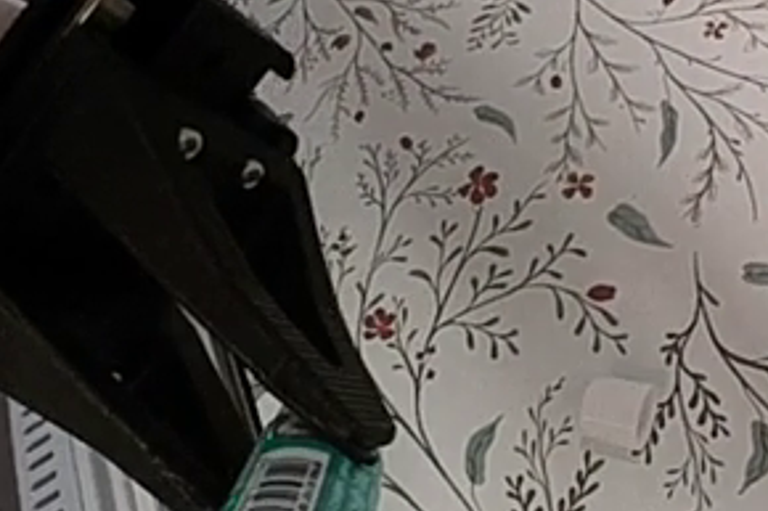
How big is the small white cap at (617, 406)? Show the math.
Actual size ~ 2.6 cm
Edges: (604, 449), (626, 378)
Size in the image = sqrt((626 - 604)**2 + (449 - 378)**2) = 74 px
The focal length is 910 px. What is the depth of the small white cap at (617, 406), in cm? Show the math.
Distance = focal length * actual size / size in the image = 910 * 2.6 / 74 = 32.0 cm
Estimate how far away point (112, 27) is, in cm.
16.5
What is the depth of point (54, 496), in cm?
38.9
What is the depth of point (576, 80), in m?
0.42
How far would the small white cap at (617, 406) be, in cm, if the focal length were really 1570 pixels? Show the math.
Distance = focal length * actual size / size in the image = 1570 * 2.6 / 74 = 55.2 cm
